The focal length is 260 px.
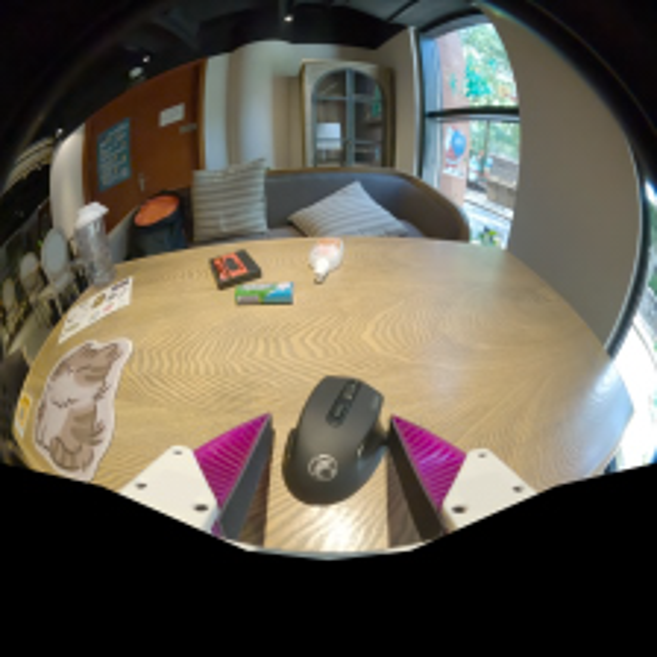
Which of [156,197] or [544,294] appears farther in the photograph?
[156,197]

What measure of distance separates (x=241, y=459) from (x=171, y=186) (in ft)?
10.523

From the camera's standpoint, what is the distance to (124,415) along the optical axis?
0.206 meters

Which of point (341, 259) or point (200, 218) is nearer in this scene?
point (341, 259)

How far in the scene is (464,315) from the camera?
0.351m

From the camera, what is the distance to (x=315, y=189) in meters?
1.299

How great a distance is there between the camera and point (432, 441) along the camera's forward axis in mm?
118

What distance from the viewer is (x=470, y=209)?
149.4 cm

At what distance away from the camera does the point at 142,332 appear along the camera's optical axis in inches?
12.48

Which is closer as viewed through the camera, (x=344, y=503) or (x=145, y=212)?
(x=344, y=503)

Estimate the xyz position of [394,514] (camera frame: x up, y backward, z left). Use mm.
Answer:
(-142, -150, -50)

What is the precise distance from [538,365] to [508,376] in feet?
0.235

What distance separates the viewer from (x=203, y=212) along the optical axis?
3.873 feet

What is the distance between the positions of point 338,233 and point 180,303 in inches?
34.40

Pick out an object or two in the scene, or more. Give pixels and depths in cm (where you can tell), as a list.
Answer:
- dark book (233, 271): 42.4 cm
- printed sheet (74, 400)
- black computer mouse (332, 435)
- window (470, 104)
- round wooden table (441, 338): 31.1 cm

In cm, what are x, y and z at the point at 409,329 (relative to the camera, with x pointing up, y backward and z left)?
(-0.3, -32.4, -10.4)

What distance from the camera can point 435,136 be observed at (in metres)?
1.513

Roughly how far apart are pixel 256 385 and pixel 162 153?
3.144 m
